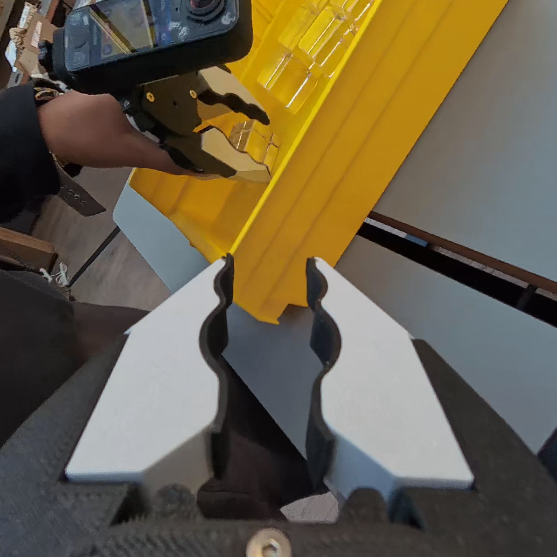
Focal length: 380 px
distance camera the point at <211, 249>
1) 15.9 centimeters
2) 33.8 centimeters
2
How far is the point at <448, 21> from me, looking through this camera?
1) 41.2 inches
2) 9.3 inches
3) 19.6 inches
2
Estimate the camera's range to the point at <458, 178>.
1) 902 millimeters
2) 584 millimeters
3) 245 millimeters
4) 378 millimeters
3
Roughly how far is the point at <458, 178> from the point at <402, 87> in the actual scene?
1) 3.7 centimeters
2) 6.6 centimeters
2
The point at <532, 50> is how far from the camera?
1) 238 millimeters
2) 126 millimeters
1
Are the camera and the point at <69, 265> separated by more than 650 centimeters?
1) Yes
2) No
2
